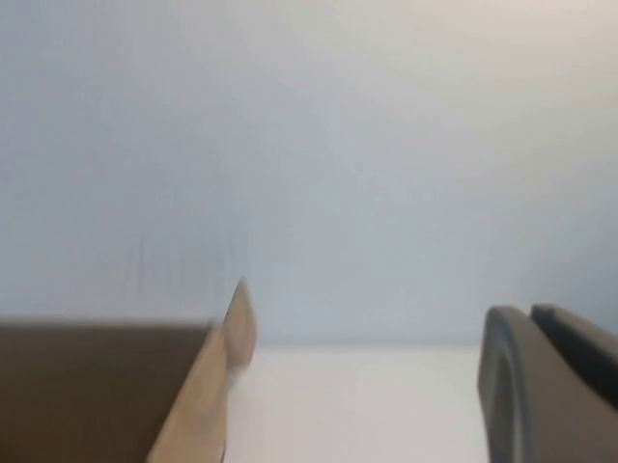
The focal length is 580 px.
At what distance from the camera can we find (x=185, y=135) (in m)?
0.641

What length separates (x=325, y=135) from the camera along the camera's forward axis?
648mm

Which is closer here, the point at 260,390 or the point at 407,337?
the point at 260,390

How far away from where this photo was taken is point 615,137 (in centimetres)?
66.8

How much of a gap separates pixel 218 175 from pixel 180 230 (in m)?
0.083

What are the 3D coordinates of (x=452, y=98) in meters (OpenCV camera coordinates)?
(0.167, -0.153, 0.641)

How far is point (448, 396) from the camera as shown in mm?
612

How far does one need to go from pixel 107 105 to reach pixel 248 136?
153 mm

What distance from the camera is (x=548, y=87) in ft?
2.109

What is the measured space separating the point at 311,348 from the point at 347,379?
0.282ft

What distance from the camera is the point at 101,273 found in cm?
71.4

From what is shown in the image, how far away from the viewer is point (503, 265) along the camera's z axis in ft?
2.358

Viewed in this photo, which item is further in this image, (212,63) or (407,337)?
(407,337)

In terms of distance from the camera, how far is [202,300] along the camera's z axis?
0.719 meters

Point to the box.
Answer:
[106,386]

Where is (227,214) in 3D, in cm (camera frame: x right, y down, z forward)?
(-8.6, -2.7, 67.7)

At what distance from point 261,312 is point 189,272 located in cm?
10.1
